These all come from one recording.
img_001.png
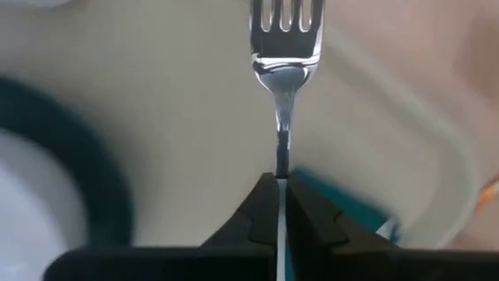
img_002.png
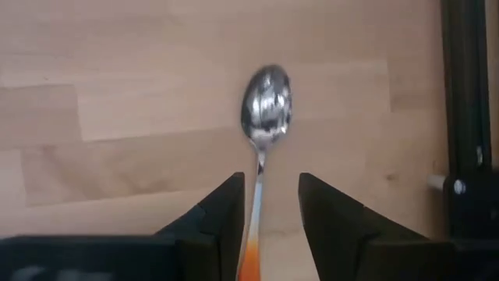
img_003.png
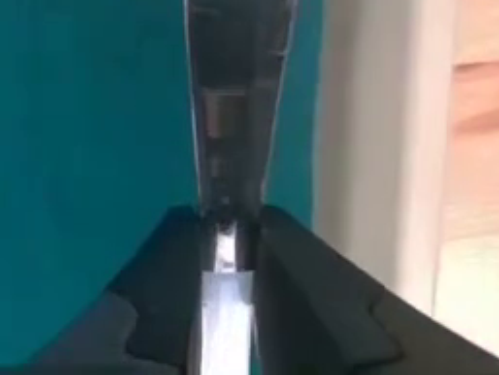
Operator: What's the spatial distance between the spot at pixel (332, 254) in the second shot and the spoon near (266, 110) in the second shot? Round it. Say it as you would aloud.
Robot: Fourteen centimetres.
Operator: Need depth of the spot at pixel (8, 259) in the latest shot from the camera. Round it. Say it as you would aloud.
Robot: Fourteen centimetres.
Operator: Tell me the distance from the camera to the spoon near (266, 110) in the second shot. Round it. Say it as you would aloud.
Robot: Nineteen centimetres.
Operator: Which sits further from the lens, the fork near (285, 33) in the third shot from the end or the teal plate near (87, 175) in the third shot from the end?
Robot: The teal plate.
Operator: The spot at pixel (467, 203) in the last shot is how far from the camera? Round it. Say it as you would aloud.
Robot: Seventeen centimetres.
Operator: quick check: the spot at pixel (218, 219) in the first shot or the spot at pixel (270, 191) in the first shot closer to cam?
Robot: The spot at pixel (270, 191) in the first shot.
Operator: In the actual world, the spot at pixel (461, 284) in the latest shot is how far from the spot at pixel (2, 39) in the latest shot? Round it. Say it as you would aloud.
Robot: Fourteen centimetres.
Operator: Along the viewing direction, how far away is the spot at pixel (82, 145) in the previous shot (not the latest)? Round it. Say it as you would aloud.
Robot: Twenty-one centimetres.
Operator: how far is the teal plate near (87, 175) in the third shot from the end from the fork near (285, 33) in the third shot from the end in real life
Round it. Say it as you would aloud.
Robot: Nineteen centimetres.
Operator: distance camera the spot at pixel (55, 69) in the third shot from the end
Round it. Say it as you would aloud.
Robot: Twenty centimetres.
